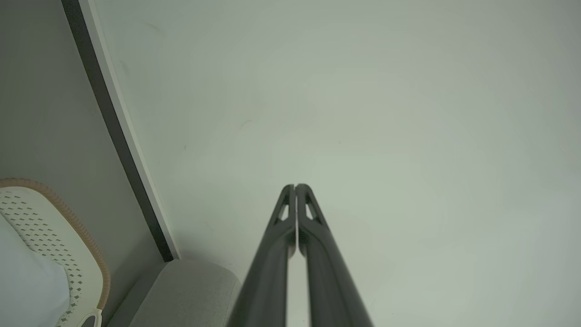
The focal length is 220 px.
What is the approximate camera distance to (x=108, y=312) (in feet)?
1.855

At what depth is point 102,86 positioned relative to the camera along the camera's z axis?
52.3cm

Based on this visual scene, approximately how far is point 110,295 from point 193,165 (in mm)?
413

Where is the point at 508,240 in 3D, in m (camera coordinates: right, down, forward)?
(0.727, 0.225, 0.706)

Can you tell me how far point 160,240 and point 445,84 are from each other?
0.965 metres

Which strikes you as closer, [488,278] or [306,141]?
[306,141]

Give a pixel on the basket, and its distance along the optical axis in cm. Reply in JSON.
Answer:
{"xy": [54, 222], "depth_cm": 32.9}

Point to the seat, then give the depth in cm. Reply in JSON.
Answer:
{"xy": [190, 291], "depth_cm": 62.2}

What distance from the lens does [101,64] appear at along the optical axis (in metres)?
0.500

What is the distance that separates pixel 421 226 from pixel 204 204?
27.35 inches

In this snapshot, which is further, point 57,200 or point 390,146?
point 390,146

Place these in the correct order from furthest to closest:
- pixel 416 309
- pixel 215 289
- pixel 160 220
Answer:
pixel 416 309, pixel 160 220, pixel 215 289

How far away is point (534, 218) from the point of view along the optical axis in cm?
66.0

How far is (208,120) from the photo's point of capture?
571 millimetres

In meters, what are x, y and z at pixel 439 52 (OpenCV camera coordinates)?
(0.330, -0.267, 0.478)

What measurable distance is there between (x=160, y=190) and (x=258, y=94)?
1.429 ft

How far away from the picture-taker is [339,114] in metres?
0.554

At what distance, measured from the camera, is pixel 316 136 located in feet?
1.911

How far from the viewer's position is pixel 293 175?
64.0 centimetres
